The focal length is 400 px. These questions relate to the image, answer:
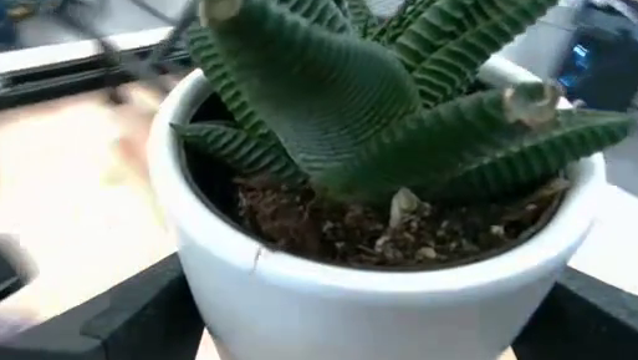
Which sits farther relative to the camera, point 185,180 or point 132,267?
point 132,267

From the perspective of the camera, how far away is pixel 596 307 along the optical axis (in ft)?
0.224

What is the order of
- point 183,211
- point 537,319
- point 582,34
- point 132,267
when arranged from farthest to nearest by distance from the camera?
point 582,34 → point 132,267 → point 537,319 → point 183,211

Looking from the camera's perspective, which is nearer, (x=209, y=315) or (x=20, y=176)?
(x=209, y=315)

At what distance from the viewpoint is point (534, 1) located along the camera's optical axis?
0.070 metres

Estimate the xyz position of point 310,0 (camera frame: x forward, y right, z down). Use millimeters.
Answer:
(66, -1, -29)

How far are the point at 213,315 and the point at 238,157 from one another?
3.0 cm

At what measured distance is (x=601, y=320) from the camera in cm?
6.7

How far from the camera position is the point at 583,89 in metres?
2.466

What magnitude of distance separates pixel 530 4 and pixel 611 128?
2.5cm

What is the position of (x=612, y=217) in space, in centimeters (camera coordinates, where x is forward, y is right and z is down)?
(51.8, 37.7, 4.8)

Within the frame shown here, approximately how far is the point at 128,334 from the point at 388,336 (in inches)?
1.62

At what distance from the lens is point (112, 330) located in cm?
6.0

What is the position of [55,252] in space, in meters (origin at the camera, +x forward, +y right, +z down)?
(0.369, -0.243, 0.067)

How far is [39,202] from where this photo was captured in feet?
1.360

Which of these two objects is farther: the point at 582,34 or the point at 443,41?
the point at 582,34

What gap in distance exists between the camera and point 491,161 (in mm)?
68

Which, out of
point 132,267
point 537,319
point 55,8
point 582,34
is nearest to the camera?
point 537,319

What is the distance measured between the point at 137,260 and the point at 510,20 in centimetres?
37.7

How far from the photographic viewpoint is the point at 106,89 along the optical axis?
23.19 inches

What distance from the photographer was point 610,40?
235.5cm

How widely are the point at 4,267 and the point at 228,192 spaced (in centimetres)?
20.5
